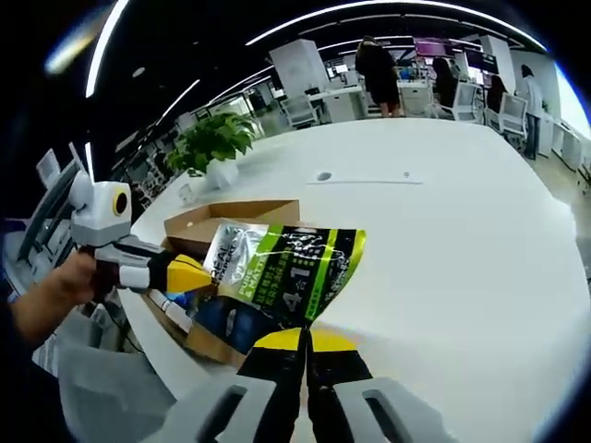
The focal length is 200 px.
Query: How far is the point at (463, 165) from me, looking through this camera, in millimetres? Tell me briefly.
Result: Along the camera's viewing axis, the point at (463, 165) is 358 mm out.
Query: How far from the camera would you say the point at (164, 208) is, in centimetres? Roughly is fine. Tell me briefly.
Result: From the viewpoint of this photo, the point at (164, 208) is 96 cm away.
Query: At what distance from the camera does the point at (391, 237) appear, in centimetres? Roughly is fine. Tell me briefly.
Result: The camera is separated from the point at (391, 237) by 30 cm.
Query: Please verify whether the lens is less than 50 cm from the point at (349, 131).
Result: No
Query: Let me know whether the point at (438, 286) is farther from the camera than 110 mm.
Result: Yes
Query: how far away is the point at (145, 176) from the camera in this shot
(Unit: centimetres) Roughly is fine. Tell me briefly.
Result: The point at (145, 176) sits 445 cm from the camera.
